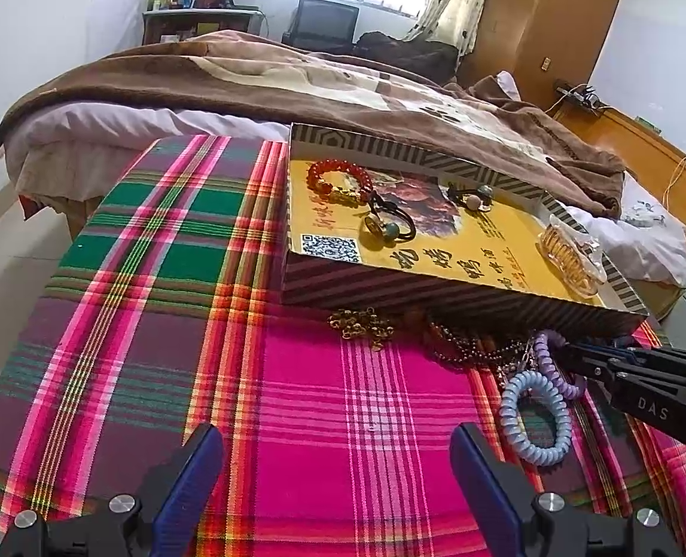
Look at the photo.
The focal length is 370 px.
Work out how far the spot at (423, 417) is from the camera's viewpoint. Use m. No need to be exact. About 0.16 m.
Say the depth of the spot at (355, 528). Use m. No need to be exact. About 0.12 m.
If I'm looking through this camera, how far away is the spot at (215, 131)? Use m. No need to be exact. About 0.53 m.
More than 0.34 m between the camera and the spot at (362, 344)? (yes/no) No.
Is the spot at (140, 230) more remote from the camera than the spot at (276, 188)? (yes/no) No.
How far does the spot at (378, 524) lie from the point of view of this shot? Use m. No need to be exact. About 0.12 m.
